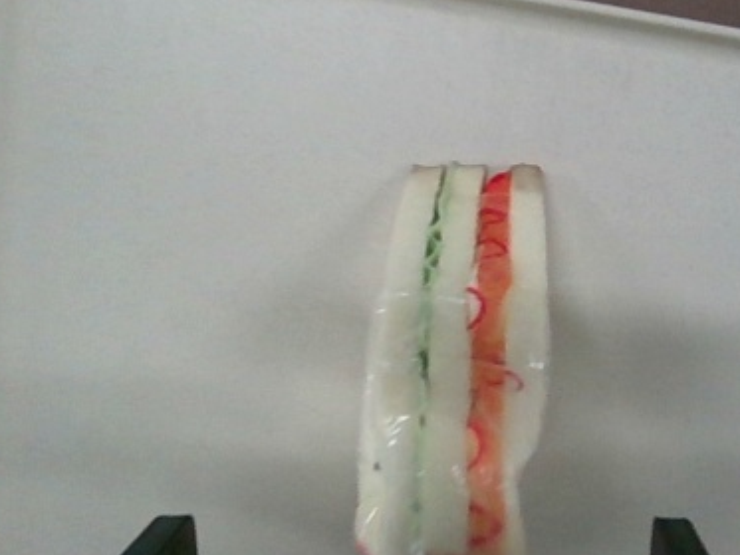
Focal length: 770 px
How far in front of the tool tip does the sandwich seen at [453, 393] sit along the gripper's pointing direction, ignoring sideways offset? Approximately 5.5 centimetres.
